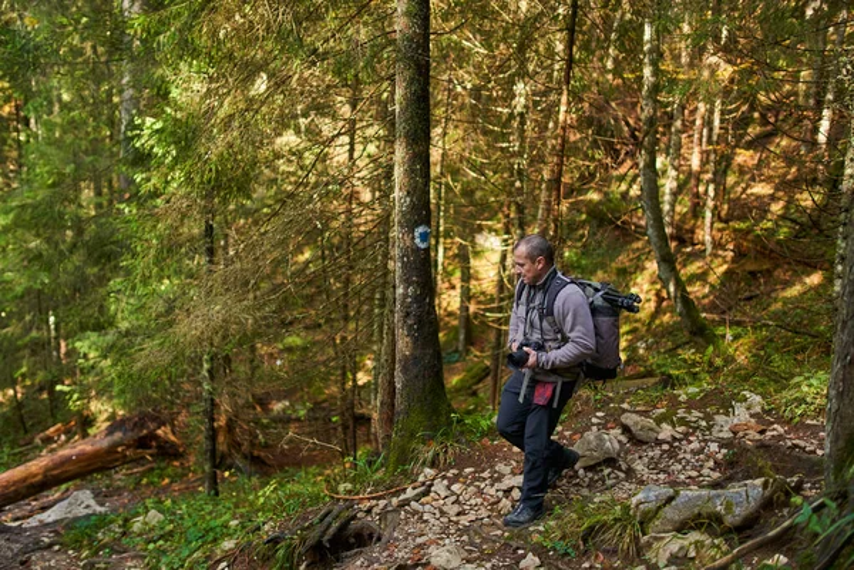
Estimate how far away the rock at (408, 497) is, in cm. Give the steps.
Endpoints: (392, 505), (430, 488)
Actual size ≈ 37.5 cm
Size in the image = √((430 - 392)² + (505 - 488)²) = 42 px
Focal length ≈ 630 px
Distance = focal length × actual size / size in the image = 630 × 37.5 / 42 = 562.5 cm
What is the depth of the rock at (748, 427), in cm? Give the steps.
Endpoints: (729, 428), (766, 427)
Actual size ≈ 35.0 cm
Size in the image = √((766 - 729)² + (428 - 427)²) = 37 px
Distance = focal length × actual size / size in the image = 630 × 35.0 / 37 = 595.9 cm
